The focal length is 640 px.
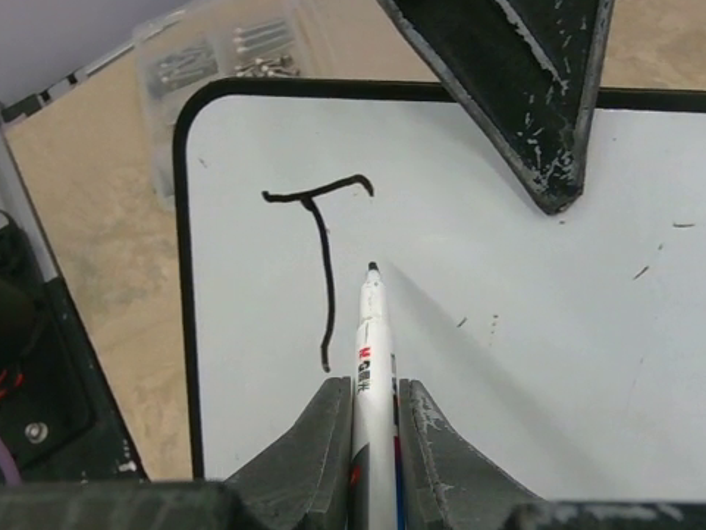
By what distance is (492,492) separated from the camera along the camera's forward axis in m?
0.08

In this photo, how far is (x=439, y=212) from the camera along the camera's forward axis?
0.19 metres

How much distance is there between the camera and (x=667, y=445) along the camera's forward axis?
0.19 metres

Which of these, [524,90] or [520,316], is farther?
[520,316]

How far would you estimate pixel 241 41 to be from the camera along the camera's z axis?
1.837 feet

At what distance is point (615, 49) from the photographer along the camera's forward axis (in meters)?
0.46

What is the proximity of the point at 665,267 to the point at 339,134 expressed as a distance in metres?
0.10

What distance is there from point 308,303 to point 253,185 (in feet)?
0.14

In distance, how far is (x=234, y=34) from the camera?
0.57 metres

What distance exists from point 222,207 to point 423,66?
1.070 feet

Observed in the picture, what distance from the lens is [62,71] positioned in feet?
2.17

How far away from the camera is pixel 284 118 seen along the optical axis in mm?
202

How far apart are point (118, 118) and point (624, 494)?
1.665ft

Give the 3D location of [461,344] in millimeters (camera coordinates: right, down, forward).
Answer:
(35, 25, 200)

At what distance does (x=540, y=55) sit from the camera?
162mm

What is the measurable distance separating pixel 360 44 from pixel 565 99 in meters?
0.39

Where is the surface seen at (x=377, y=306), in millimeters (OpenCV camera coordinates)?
(7, 11, 167)

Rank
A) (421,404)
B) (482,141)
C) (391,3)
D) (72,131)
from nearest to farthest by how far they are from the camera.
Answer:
1. (421,404)
2. (391,3)
3. (482,141)
4. (72,131)

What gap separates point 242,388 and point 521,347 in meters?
0.10

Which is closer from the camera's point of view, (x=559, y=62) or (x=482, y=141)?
(x=559, y=62)

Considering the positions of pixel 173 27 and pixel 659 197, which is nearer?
pixel 659 197

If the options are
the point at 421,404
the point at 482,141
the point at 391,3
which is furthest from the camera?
the point at 482,141

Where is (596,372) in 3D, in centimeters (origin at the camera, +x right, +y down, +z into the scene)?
(7.4, 3.3, 18.9)
